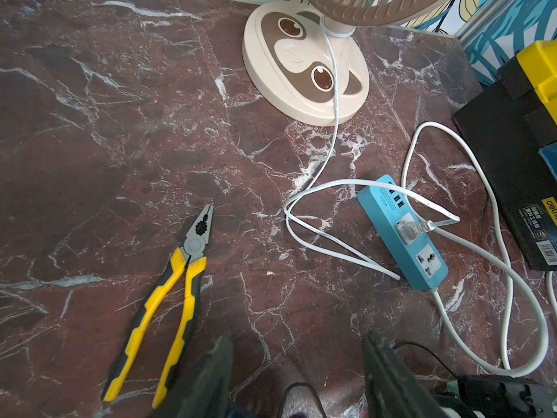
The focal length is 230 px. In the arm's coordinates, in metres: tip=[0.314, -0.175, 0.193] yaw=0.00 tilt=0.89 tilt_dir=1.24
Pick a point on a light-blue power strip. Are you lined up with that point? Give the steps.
Light-blue power strip: pixel (402, 232)
Where the gripper would land if lowered vertically: (234, 317)
Error right in the image ≈ 0.210 m
Error up in the image ≈ 0.096 m
Image right, in the arm's axes = (cos(yaw), sin(yaw)) = (cos(0.00), sin(0.00)) = (1.000, 0.000)
Image up, in the arm's axes = (-sin(yaw), cos(yaw)) = (0.000, 1.000)
Move = error right × image right + error up × image up = 0.210 × (1.000, 0.000) + 0.096 × (0.000, 1.000) = (0.210, 0.096) m
Goal = tip + move = (0.314, -0.175) + (0.210, 0.096) = (0.524, -0.079) m
Distance to move = √(0.210² + 0.096²) = 0.231 m
Lined up (within 0.02 m)? 0.231 ≥ 0.02, so no
